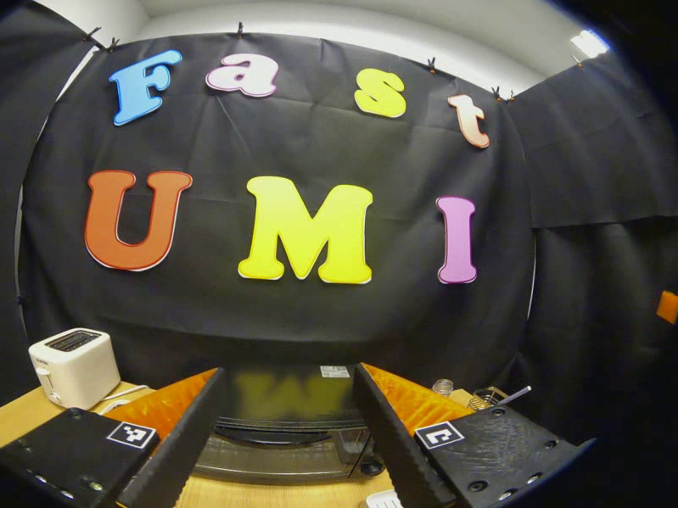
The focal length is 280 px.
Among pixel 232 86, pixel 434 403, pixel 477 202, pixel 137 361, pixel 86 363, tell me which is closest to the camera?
pixel 434 403

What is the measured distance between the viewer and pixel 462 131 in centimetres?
80.6

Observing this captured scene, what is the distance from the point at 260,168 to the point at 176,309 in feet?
1.501

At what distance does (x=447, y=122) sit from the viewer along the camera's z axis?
0.817 meters

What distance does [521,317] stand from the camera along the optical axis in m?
0.783

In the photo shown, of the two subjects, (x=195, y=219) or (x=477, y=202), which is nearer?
(x=195, y=219)

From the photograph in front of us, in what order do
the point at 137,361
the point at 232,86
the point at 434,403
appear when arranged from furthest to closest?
the point at 232,86, the point at 137,361, the point at 434,403

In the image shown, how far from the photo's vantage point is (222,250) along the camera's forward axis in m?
0.593

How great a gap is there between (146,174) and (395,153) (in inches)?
28.00

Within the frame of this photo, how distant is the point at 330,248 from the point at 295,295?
0.156 meters

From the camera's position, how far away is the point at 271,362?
23.35 inches

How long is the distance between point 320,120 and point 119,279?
0.752 meters

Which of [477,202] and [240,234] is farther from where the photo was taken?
[477,202]

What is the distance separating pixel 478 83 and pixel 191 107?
4.007ft

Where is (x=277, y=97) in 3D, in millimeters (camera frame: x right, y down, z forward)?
(-162, -538, 674)

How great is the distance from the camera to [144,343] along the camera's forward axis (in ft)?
1.662

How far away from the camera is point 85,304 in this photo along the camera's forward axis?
457 millimetres

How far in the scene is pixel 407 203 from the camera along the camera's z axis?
0.737 m

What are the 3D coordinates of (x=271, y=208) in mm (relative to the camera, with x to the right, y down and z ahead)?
(-163, -128, 636)

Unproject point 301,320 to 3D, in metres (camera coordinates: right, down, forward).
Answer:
(-0.086, 0.181, 0.628)

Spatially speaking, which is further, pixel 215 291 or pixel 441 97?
pixel 441 97

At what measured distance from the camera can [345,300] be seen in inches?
26.25

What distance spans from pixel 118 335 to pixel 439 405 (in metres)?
0.725
